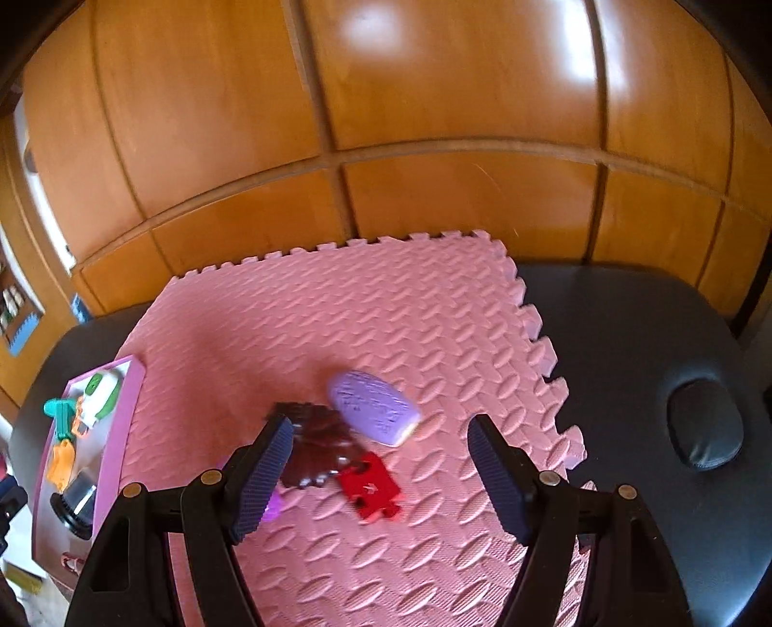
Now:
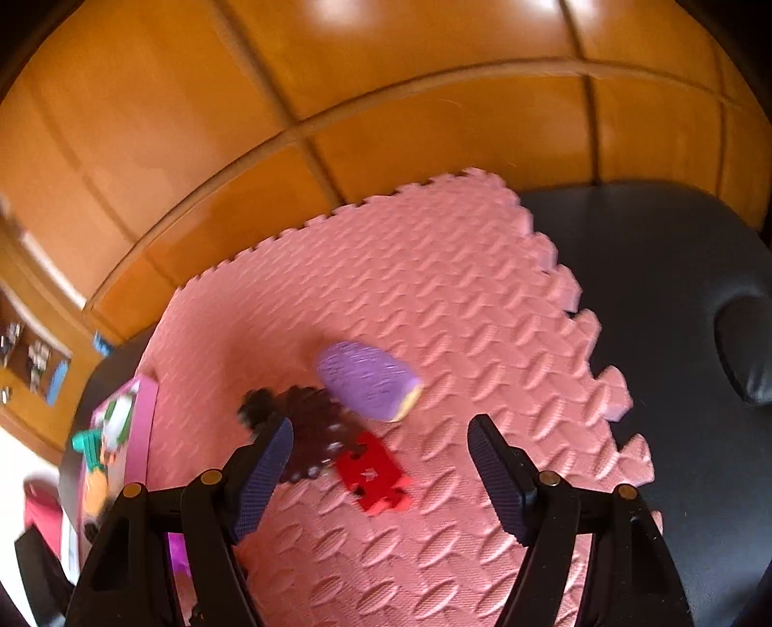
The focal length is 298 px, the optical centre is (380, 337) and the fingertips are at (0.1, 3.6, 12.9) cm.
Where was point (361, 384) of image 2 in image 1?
[372, 411]
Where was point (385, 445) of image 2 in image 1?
[385, 465]
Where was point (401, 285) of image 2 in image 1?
[406, 329]
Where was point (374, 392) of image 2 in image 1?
[382, 420]
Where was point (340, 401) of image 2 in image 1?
[349, 422]
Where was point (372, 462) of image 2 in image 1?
[373, 478]
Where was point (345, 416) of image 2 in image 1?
[351, 436]
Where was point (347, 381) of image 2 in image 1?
[359, 407]
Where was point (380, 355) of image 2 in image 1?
[388, 388]
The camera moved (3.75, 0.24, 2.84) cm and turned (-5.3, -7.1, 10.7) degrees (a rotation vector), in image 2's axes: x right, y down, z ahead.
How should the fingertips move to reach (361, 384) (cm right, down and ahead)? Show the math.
Match in image 1: (372, 411)
Lens distortion: small
Without the rotation = (372, 411) rotated by (5.3, 7.1, -10.7) degrees = (420, 380)
Shift in x = 420 − 361 = 59 px
Pixels from centre = 420 − 380 = 40 px
Depth = (focal length × move right − pixels from centre × move ahead) / shift = (298 × 3.75 − 40 × 2.84) / 59 = (1117.5 − 113.6) / 59 = 1003.9 / 59 = 17.0 cm
Right of the camera = (x − centre x) × depth / focal length = (361 − 380) × 17.0 / 298 = -1.1 cm
Down from the camera = (y − centre y) × depth / focal length = (384 − 337) × 17.0 / 298 = 2.7 cm
Offset = (right, down, depth) − fingertips = (-1.1, 2.7, 17.0) − (0.1, 3.6, 12.9) = (-1.2, -0.9, 4.1) cm
Between the fingers? no
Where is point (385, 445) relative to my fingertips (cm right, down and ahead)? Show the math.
Match in image 1: (385, 465)
Lens distortion: small
Without the rotation = (385, 465) rotated by (5.3, 7.1, -10.7) degrees = (442, 429)
Shift in x = 442 − 385 = 57 px
Pixels from centre = 442 − 380 = 62 px
Depth = (focal length × move right − pixels from centre × move ahead) / shift = (298 × 3.75 − 62 × 2.84) / 57 = (1117.5 − 176.08) / 57 = 941.42 / 57 = 16.5 cm
Right of the camera ≈ 0.3 cm
Down from the camera ≈ 6.3 cm
Offset = (right, down, depth) − fingertips = (0.3, 6.3, 16.5) − (0.1, 3.6, 12.9) = (0.2, 2.7, 3.6) cm
Between the fingers? no
